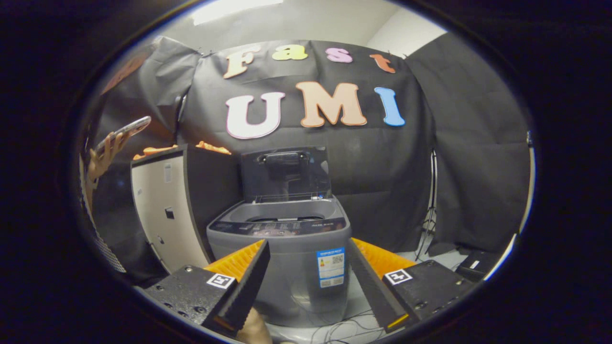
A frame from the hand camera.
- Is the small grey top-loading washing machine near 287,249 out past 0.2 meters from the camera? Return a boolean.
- True
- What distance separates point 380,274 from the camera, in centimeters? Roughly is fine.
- Approximately 7 centimeters.
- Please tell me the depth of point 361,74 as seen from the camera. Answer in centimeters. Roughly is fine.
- Approximately 72 centimeters.
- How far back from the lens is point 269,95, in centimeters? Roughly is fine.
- Approximately 66 centimeters.
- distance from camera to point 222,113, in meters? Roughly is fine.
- Approximately 0.64 meters.
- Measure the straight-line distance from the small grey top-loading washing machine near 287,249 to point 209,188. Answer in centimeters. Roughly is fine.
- Approximately 30 centimeters.
